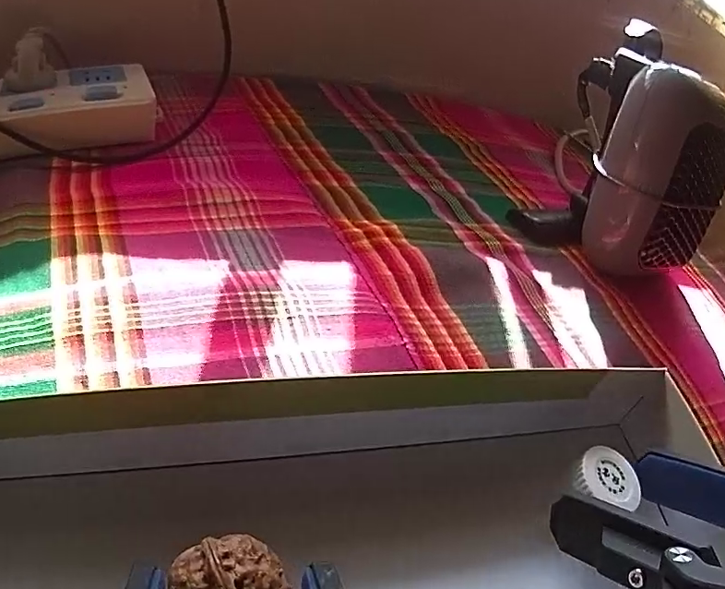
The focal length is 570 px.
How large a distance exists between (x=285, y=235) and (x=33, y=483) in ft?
0.508

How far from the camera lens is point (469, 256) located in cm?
28.3

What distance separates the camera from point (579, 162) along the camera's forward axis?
0.471m

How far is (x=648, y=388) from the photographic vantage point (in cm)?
20.3

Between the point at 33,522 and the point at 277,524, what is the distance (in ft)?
0.220

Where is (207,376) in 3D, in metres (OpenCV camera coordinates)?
(-0.050, 0.026, 0.178)

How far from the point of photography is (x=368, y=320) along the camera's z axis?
8.72 inches

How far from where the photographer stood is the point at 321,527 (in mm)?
147

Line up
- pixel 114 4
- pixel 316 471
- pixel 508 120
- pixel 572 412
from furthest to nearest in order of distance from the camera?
1. pixel 508 120
2. pixel 114 4
3. pixel 572 412
4. pixel 316 471

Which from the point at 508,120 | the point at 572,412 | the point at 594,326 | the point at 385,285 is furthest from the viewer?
the point at 508,120

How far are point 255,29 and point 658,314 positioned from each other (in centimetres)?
33.4

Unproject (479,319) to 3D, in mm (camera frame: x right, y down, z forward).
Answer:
(51, 9, 245)

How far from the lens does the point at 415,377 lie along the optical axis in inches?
6.07

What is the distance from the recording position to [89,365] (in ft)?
0.546

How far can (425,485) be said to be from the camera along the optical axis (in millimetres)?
168

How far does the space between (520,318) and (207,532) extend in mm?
173

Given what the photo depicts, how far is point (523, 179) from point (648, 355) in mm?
167

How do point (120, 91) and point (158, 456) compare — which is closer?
point (158, 456)

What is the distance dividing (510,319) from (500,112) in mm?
325

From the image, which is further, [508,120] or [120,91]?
[508,120]

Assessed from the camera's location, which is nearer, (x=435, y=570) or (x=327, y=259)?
(x=435, y=570)

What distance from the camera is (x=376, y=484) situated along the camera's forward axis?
0.534ft

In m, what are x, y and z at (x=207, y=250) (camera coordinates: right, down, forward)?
(-0.063, -0.019, 0.229)
